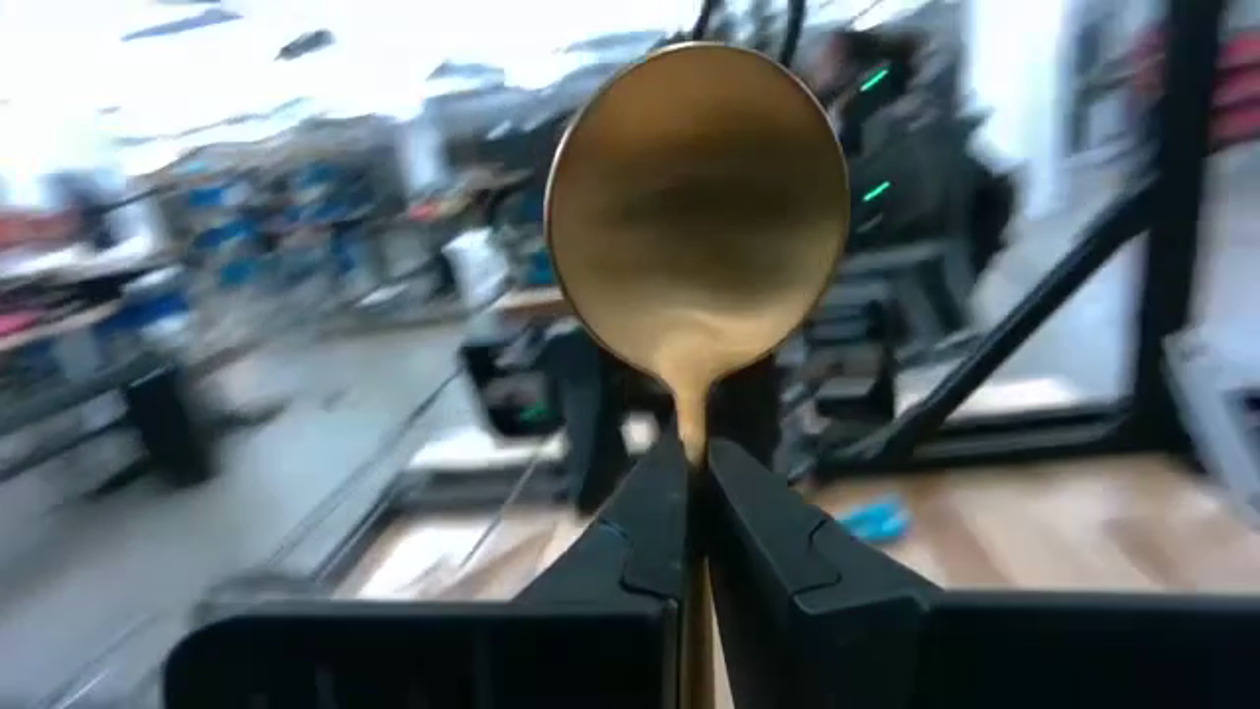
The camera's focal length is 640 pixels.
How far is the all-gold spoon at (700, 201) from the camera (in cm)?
10.8
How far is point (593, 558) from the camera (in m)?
0.066
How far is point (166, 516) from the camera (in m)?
2.651
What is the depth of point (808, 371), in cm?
25.4
